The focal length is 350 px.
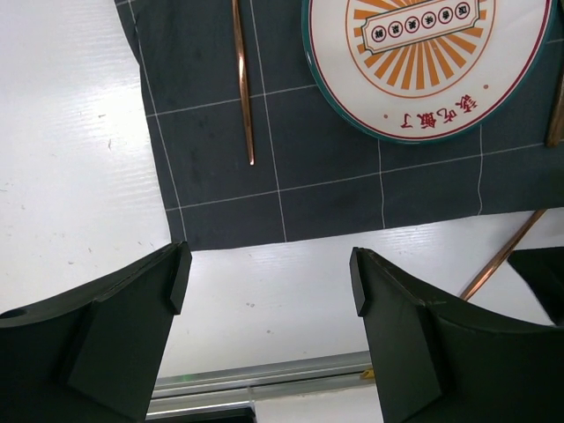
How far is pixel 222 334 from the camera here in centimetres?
38.7

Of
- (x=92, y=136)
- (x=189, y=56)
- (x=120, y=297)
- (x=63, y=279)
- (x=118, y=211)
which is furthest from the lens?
(x=63, y=279)

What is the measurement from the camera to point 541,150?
1.067 ft

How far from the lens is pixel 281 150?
12.54 inches

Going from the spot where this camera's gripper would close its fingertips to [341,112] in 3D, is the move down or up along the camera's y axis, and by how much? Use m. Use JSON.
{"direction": "up", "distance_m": 0.104}

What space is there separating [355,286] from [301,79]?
0.21 m

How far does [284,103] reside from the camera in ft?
1.00

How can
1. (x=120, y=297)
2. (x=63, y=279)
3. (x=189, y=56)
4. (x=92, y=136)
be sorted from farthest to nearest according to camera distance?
(x=63, y=279) > (x=92, y=136) > (x=189, y=56) > (x=120, y=297)

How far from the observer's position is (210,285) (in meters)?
0.37

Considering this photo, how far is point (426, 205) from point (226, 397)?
32.3 centimetres

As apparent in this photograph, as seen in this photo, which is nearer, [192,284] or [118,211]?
[118,211]

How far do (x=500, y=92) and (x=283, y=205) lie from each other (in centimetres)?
21.4

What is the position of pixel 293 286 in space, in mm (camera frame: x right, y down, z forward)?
(13, 77, 369)

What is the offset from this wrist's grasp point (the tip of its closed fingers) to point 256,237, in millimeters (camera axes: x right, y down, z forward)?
(-20, 6, 196)

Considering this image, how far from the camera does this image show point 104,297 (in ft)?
0.29

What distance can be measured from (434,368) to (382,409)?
0.159 ft

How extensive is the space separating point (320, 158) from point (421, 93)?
10.4cm

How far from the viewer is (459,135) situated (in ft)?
1.04

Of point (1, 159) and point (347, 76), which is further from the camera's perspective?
point (1, 159)

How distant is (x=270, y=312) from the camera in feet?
1.24

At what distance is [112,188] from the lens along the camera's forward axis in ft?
1.07

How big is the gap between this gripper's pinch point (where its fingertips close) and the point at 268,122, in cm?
18.9

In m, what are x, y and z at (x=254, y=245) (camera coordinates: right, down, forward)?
(-0.028, 0.031, 0.350)

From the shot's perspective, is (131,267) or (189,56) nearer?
(131,267)

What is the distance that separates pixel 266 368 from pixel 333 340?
0.284 feet

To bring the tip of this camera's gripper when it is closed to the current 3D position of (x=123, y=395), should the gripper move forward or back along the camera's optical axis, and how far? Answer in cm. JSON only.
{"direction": "back", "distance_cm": 5.2}

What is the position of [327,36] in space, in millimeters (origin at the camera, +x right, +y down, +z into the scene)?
(37, -146, 282)
